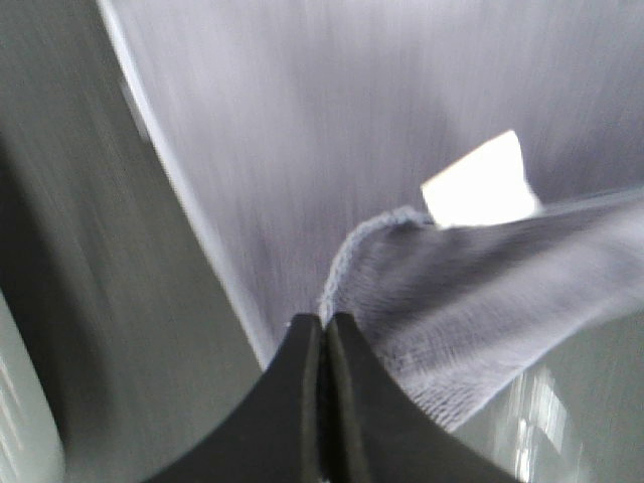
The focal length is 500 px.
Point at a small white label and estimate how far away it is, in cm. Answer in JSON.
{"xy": [484, 190], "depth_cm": 28.2}
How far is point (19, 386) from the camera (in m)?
0.26
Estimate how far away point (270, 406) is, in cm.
7.8
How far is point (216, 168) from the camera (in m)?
0.27
